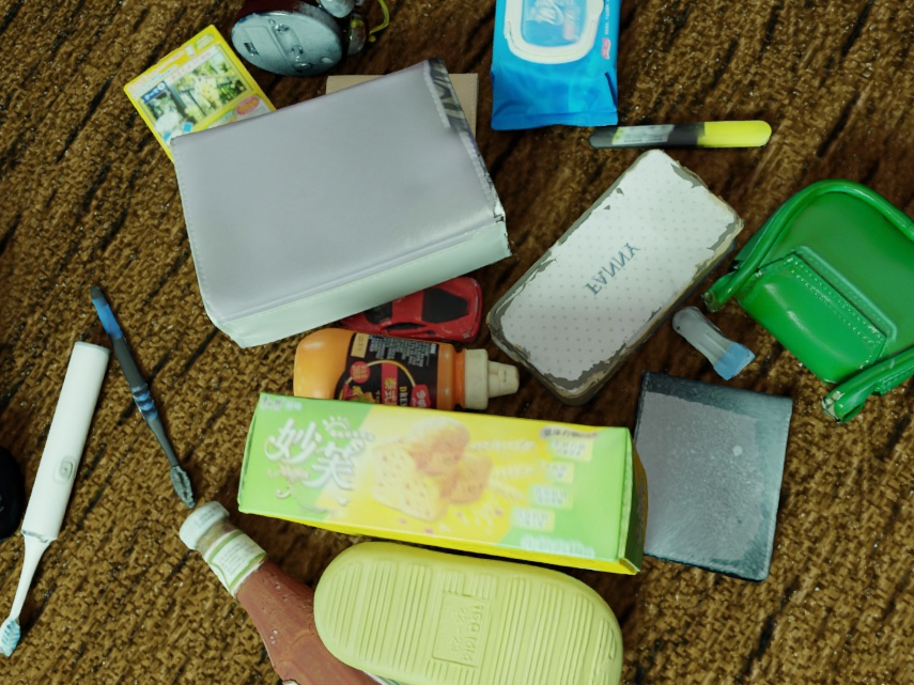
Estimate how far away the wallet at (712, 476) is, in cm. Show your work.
Endpoints: (719, 385), (692, 566)
Actual span ≈ 11.7 cm
Span in pixels = √((719 − 692)² + (566 − 385)²) = 183 px
Focal length ≈ 980 px
Distance = focal length × actual span ÷ span in pixels = 980 × 11.7 ÷ 183 = 62.7 cm
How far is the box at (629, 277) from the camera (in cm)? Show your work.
Endpoints: (704, 183), (524, 367)
Actual span ≈ 17.1 cm
Span in pixels = √((704 − 524)² + (367 − 183)²) = 257 px
Distance = focal length × actual span ÷ span in pixels = 980 × 17.1 ÷ 257 = 65.2 cm
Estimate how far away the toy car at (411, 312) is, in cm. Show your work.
Endpoints: (341, 320), (481, 320)
Actual span ≈ 9.9 cm
Span in pixels = 481 − 341 = 140 px
Distance = focal length × actual span ÷ span in pixels = 980 × 9.9 ÷ 140 = 69.3 cm
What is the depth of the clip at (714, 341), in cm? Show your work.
Endpoints: (681, 309), (742, 370)
Actual span ≈ 5.7 cm
Span in pixels = √((742 − 681)² + (370 − 309)²) = 86 px
Distance = focal length × actual span ÷ span in pixels = 980 × 5.7 ÷ 86 = 65.0 cm
